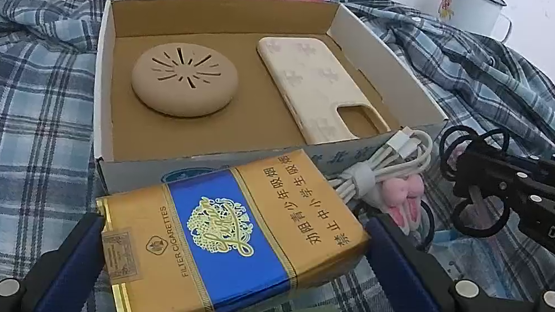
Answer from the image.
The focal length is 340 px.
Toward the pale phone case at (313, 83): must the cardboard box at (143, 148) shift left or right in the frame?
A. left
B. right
B
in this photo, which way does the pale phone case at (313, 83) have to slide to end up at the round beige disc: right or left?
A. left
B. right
A
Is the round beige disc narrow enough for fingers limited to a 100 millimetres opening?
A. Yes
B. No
A
